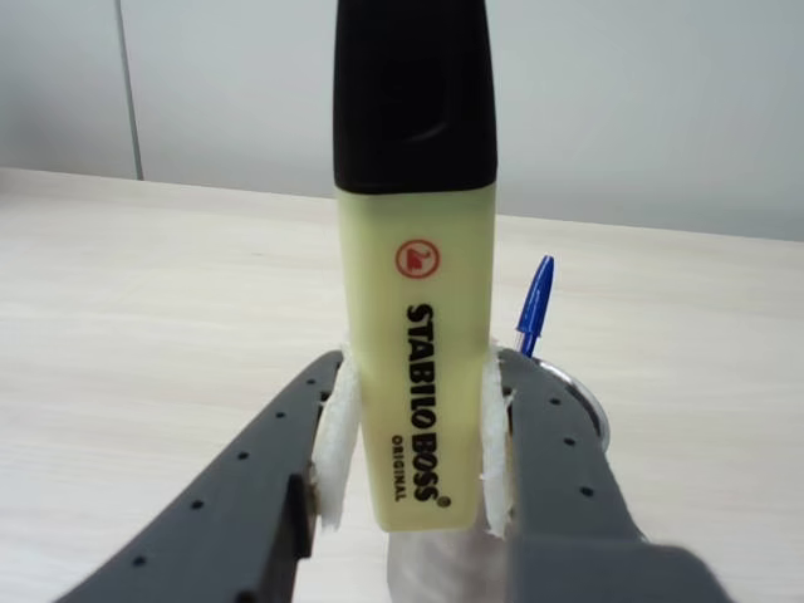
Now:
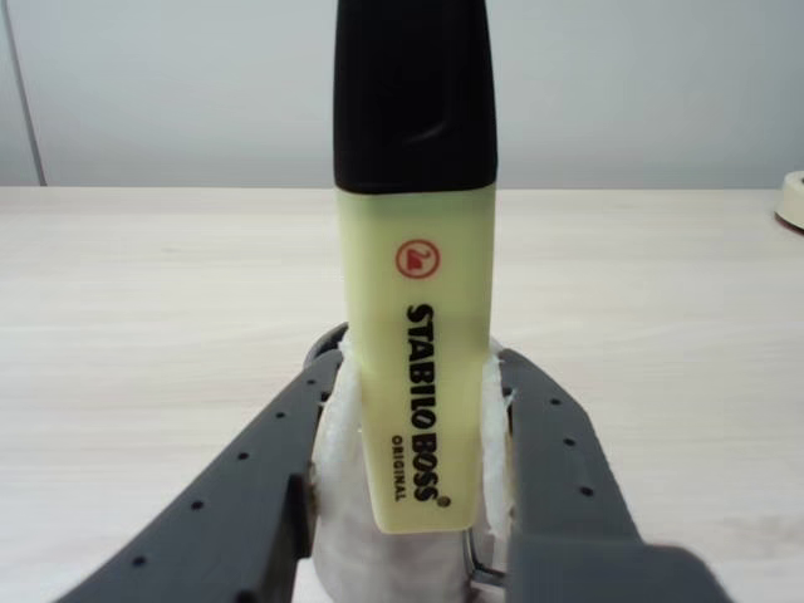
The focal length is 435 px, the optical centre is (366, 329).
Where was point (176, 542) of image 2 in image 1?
on the gripper
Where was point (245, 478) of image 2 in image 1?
on the gripper
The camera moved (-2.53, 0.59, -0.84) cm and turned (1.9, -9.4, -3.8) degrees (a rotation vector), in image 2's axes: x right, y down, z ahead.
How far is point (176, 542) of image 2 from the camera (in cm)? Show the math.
Same point in image 1: it moves with the camera, so can't triangulate
Estimated depth ≈ 6.5 cm
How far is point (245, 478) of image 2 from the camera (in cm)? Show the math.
Same point in image 1: it moves with the camera, so can't triangulate
Estimated depth ≈ 7.7 cm
